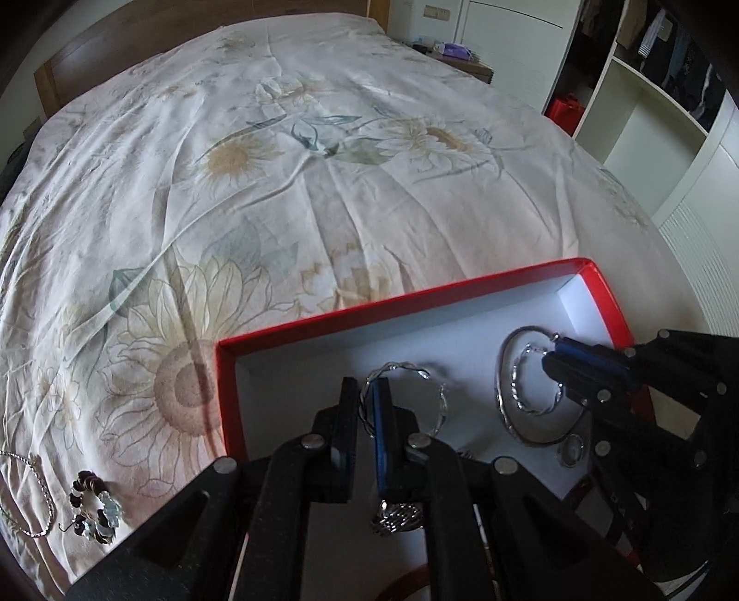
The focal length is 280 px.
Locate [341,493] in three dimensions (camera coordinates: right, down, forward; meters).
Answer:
(-0.006, 0.049, 0.065)

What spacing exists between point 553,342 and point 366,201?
15.1 centimetres

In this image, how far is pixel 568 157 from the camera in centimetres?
26.4

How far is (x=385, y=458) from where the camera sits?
0.07m

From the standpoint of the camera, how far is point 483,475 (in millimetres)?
64

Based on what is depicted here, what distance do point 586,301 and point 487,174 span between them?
0.448 feet

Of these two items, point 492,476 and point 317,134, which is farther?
point 317,134

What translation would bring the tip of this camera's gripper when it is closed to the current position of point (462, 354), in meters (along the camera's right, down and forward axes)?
(0.048, -0.013, 0.004)

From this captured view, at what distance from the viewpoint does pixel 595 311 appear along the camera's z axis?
0.441ft

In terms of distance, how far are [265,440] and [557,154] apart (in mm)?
416

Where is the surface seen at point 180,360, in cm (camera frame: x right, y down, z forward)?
(-9.7, 2.6, 12.4)

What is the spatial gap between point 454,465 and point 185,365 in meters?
0.13

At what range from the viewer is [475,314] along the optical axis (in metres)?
0.14

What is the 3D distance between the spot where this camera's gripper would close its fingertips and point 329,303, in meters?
0.04

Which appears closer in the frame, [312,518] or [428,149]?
[312,518]

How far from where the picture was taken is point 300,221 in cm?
17.0

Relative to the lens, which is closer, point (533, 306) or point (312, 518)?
point (312, 518)

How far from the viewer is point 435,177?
0.20 metres

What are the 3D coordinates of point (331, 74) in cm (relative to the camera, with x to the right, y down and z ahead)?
(-5.9, -40.5, 35.8)

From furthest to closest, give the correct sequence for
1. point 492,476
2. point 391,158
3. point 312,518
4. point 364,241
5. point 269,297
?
point 391,158, point 364,241, point 269,297, point 312,518, point 492,476

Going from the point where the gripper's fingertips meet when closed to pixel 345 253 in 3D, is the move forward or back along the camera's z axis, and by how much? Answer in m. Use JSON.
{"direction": "forward", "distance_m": 0.028}

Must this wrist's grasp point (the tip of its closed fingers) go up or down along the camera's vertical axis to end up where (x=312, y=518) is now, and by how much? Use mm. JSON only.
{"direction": "down", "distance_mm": 54}

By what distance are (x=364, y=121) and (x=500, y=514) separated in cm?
31.6

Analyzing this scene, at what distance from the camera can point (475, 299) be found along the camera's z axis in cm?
12.6

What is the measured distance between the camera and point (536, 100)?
34.58 inches

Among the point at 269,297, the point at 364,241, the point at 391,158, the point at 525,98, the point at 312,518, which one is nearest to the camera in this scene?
the point at 312,518

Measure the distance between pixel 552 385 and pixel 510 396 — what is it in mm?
32
